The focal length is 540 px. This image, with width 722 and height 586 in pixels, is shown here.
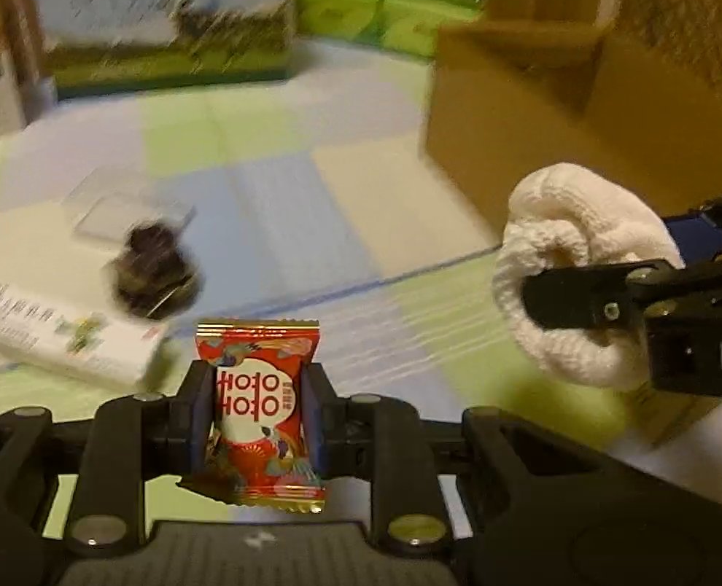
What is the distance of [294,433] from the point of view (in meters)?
0.143

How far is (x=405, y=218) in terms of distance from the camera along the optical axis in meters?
0.430

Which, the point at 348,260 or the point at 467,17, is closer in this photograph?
the point at 348,260

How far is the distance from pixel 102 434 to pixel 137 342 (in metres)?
0.218

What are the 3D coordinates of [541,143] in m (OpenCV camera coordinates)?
(0.120, -0.093, 0.332)

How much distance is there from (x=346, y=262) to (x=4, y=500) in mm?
335

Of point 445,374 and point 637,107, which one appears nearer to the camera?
point 445,374

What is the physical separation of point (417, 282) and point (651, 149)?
296 millimetres

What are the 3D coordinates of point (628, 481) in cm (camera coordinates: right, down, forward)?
(4.2, 2.9, 7.3)

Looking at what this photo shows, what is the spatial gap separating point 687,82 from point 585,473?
18.33 inches

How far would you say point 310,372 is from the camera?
14.5cm

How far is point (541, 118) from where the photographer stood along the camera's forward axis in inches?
12.76

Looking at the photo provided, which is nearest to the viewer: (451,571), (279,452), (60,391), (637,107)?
(451,571)

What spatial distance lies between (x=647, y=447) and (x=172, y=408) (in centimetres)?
29.5

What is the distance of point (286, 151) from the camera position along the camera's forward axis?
483 millimetres

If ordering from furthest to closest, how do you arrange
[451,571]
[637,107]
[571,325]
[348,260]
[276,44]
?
[276,44] > [637,107] > [348,260] > [571,325] > [451,571]

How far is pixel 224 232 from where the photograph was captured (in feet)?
1.304

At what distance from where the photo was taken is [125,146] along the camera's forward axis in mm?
467

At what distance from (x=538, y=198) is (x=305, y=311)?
0.689 feet

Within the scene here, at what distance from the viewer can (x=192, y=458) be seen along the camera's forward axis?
102 millimetres

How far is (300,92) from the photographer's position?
57.2 cm

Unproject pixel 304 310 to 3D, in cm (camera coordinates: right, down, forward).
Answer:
(-3.6, 1.1, 35.3)
